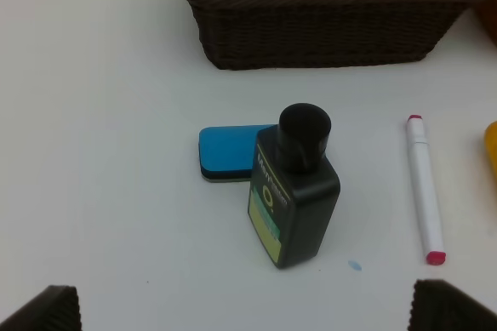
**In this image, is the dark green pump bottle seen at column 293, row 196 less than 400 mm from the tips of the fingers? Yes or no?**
yes

